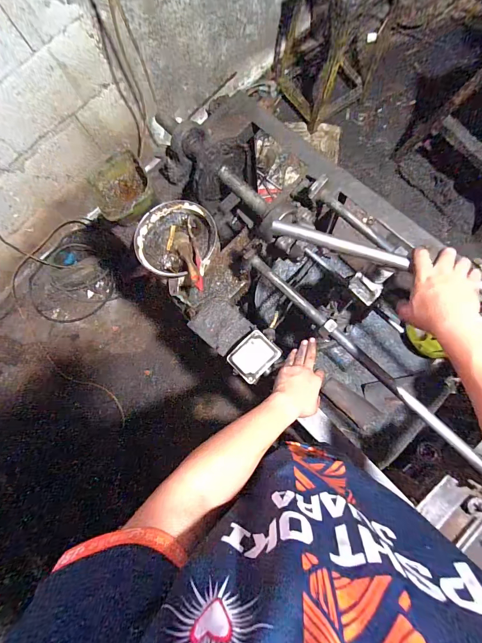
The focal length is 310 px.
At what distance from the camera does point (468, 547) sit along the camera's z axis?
0.633 m

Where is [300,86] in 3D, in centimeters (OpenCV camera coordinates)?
(29.2, -115.8, 151.1)

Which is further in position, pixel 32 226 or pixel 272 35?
pixel 272 35

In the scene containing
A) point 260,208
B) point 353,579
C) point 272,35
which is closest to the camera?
point 353,579

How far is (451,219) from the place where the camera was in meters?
1.366

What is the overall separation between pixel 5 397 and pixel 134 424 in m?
0.707

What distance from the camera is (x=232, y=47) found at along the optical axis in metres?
1.375

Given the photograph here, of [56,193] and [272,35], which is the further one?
[272,35]

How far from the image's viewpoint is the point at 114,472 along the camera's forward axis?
4.235 ft

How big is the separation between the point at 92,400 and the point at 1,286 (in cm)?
68.2

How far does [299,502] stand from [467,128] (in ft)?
4.565

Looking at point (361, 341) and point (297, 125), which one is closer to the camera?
point (361, 341)

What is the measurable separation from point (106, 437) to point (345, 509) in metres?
1.276

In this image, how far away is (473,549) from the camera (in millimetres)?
628

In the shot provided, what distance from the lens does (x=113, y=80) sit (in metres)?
1.131

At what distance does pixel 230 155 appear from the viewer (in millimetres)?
672

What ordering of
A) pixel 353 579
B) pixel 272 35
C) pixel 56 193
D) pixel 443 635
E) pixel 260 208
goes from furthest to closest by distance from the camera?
pixel 272 35 → pixel 56 193 → pixel 260 208 → pixel 353 579 → pixel 443 635

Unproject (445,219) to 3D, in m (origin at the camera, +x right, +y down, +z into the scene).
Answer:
(0.921, -0.457, 1.383)

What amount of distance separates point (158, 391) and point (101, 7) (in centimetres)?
137.8

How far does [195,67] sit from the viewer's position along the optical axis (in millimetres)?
1318

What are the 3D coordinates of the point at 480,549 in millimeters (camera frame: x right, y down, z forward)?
(484, 461, 620)

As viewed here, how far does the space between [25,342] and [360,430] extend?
1.504 meters

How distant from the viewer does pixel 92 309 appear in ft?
4.792
